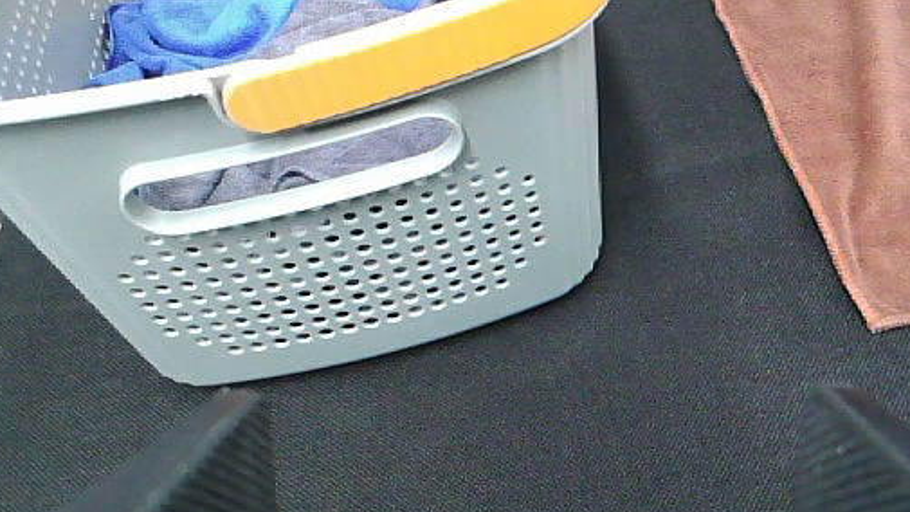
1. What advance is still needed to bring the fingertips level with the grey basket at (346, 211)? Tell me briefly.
Estimated 0.217 m.
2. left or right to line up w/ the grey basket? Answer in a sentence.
Pretty sure it's left.
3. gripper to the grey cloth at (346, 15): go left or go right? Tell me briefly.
Left, that's it.
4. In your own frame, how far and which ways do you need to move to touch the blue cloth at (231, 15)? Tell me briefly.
About 0.157 m left, 0.004 m up and 0.391 m forward.
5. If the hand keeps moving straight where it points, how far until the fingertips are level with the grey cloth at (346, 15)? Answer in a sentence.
I'd say 0.370 m.
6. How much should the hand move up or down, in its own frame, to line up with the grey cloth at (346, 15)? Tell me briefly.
A correction of 0.007 m up.
